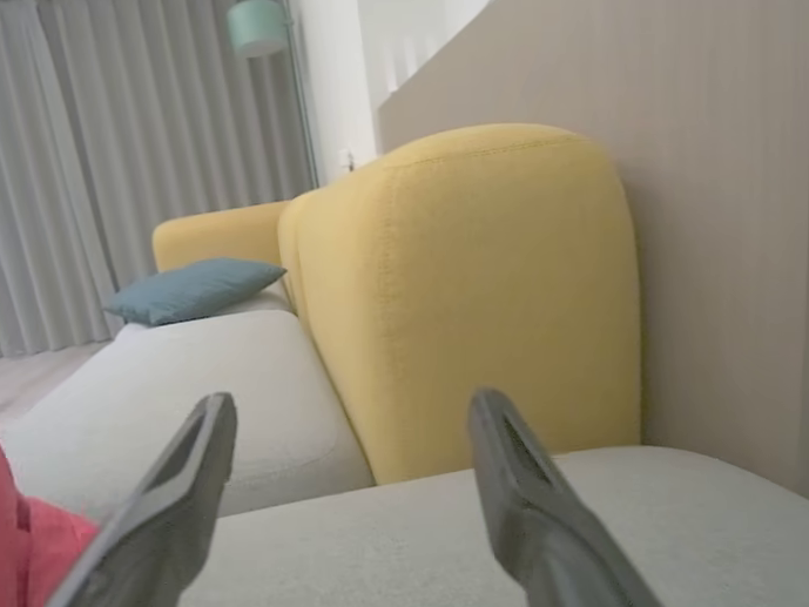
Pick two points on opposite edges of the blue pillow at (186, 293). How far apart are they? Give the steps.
Actual size ≈ 52.4 cm
Opposite edges: (116, 315), (276, 266)
Apparent size = √((276 - 116)² + (315 - 266)²) = 167 px
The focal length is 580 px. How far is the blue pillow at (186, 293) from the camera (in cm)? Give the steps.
Depth = focal length × actual size / apparent size = 580 × 52.4 / 167 = 182.0 cm
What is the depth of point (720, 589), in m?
0.321
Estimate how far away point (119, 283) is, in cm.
367.1
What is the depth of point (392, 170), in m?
0.596
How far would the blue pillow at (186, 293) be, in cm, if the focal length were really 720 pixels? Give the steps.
Depth = focal length × actual size / apparent size = 720 × 52.4 / 167 = 225.9 cm
